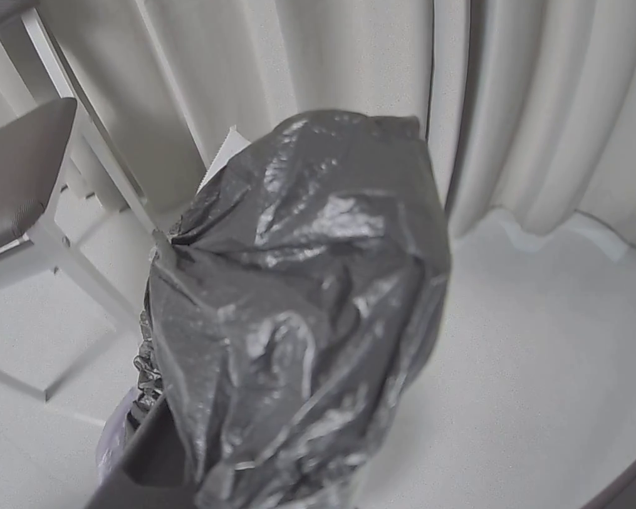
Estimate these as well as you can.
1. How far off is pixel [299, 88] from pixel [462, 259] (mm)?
440 mm.
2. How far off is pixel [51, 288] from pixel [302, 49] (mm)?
823 mm.
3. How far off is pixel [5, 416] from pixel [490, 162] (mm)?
1088 mm.
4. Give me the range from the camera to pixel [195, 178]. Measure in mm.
780 mm.
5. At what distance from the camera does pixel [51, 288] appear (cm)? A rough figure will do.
66 cm.
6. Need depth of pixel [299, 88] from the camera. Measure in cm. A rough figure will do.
44 cm.
